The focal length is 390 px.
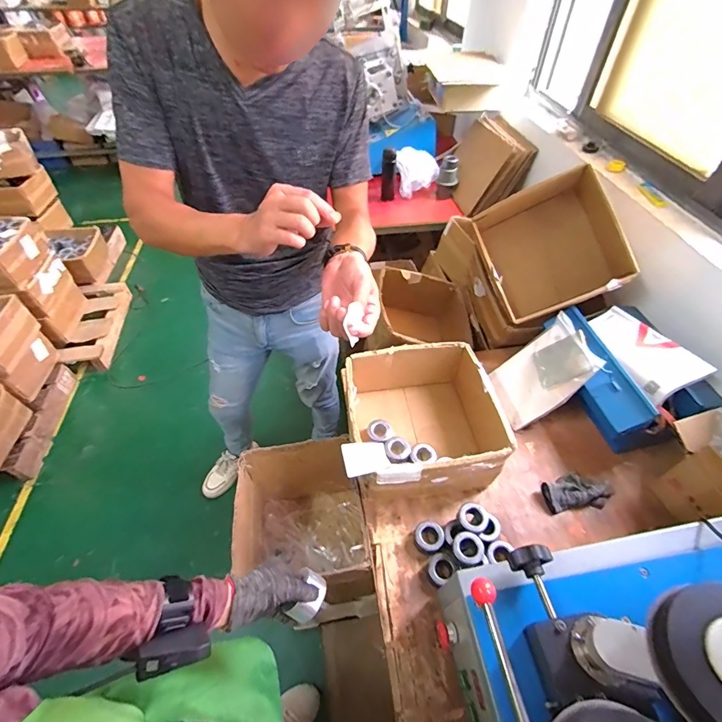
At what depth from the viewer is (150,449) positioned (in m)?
1.676

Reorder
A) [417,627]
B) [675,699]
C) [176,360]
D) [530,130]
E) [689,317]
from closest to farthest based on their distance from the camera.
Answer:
[675,699], [417,627], [689,317], [530,130], [176,360]

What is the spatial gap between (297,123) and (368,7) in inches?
54.21

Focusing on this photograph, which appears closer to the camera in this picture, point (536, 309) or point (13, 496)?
point (536, 309)

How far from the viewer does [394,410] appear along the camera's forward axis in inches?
40.57

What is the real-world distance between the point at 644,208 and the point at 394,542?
1.047 metres

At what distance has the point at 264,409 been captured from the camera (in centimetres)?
176.6

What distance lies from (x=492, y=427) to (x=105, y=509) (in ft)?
4.946

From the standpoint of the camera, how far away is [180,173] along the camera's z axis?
26.71 inches

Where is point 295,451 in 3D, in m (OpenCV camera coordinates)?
(-0.170, 0.237, 1.015)

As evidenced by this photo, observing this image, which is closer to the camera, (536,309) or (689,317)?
(689,317)

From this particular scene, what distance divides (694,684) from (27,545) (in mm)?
1913

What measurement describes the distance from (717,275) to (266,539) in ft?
4.282

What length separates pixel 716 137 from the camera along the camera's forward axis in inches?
40.92

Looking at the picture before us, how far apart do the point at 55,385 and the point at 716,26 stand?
261.4 centimetres

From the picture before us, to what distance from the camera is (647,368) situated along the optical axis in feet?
2.900

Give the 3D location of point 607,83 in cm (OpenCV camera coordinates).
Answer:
(77.6, -87.6, 122.5)

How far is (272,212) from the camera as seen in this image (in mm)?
513

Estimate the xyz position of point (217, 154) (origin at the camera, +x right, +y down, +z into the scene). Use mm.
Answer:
(-244, -351, 660)

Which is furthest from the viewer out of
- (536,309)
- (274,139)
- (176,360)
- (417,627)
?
(176,360)

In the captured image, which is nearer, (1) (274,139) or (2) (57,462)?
(1) (274,139)

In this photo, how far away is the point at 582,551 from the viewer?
64.5 centimetres

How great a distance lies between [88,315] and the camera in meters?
2.066
